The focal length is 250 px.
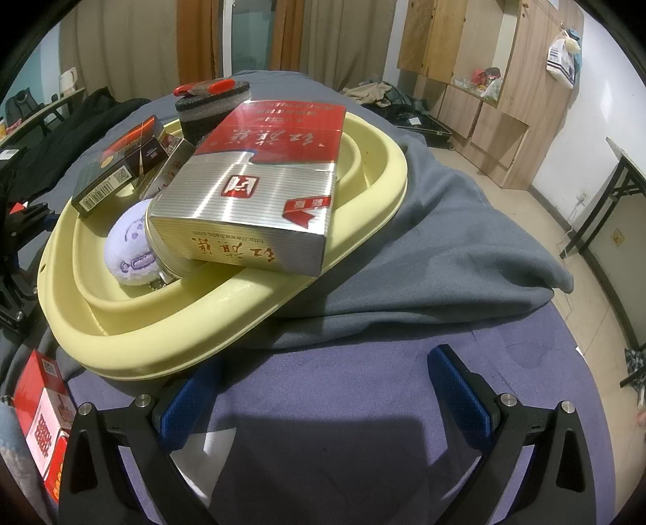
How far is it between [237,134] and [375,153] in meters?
0.098

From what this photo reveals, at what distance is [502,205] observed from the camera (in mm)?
1126

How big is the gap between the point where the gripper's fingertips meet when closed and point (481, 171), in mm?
1812

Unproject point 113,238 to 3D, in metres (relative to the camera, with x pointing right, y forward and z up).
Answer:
(-0.109, 0.094, 0.020)

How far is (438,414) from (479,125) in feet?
6.018

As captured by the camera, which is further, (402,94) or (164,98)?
(402,94)

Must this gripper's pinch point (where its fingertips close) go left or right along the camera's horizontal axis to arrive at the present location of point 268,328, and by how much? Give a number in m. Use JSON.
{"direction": "left", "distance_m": 0.026}

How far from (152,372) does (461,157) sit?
1958 millimetres

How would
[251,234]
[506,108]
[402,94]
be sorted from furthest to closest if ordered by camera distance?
[402,94] > [506,108] > [251,234]

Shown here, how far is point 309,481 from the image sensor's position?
0.080 metres

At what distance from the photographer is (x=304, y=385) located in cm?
10.7

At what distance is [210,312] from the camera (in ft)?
0.234

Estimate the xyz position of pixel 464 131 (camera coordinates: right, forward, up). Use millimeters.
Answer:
(1007, 1346, 1029)

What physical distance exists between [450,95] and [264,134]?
1.993 meters

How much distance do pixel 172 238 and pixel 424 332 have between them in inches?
4.96

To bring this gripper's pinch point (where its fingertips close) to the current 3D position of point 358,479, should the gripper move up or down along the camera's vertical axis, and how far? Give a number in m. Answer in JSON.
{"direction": "down", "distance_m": 0.053}

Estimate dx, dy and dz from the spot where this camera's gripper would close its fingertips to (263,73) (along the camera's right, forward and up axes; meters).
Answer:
(-0.153, 0.335, 0.552)

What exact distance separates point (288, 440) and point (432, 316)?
0.092 metres

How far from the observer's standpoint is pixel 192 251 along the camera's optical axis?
0.076 meters

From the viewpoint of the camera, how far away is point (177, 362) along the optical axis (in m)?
0.068

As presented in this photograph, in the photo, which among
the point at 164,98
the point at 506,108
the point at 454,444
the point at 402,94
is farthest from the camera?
the point at 402,94

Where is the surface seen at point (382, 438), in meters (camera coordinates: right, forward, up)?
(0.026, 0.093, -0.073)

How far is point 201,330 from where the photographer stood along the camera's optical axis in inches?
2.72

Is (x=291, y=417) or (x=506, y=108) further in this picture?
(x=506, y=108)

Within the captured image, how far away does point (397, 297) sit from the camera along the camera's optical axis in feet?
0.373

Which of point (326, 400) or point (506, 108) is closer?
point (326, 400)

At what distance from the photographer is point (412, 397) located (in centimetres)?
10.5
